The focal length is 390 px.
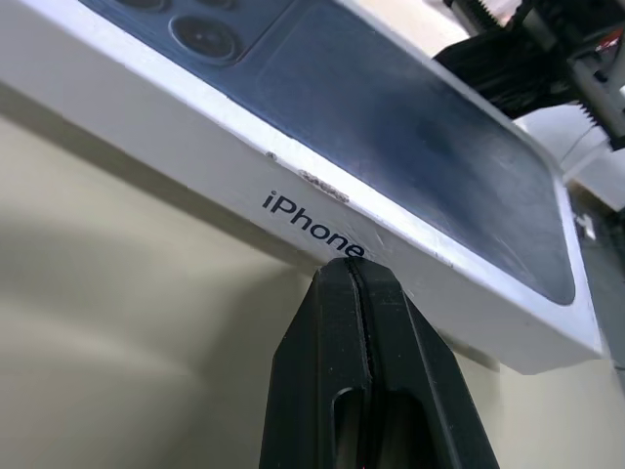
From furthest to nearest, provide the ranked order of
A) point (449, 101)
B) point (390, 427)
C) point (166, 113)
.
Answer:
point (449, 101)
point (166, 113)
point (390, 427)

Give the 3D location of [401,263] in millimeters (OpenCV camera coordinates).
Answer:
(22, 7, 96)

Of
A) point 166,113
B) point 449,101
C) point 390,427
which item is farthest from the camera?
point 449,101

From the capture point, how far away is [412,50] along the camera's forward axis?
15.4 centimetres

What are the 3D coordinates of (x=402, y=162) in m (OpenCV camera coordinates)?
(0.025, -0.020, 0.106)

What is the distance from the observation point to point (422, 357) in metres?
0.061

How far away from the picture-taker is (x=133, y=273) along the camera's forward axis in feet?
0.291

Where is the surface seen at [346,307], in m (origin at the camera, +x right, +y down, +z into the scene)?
(0.006, 0.013, 0.068)

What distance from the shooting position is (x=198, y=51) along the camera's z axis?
90 mm

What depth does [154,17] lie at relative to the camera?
0.291 feet

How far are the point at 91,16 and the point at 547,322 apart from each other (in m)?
0.129

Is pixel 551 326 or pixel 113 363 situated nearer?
pixel 113 363

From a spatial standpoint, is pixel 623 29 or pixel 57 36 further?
pixel 623 29

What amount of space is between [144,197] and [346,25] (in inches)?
3.67

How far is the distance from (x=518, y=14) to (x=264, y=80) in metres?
0.133

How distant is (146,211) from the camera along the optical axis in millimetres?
99

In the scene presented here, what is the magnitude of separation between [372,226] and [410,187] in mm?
19

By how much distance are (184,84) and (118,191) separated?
0.116ft

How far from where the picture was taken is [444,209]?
0.103m

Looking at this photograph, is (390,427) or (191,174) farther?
(191,174)

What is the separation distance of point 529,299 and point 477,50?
0.123 m

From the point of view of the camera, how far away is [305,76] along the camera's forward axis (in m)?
0.106

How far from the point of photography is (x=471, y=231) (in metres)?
0.104
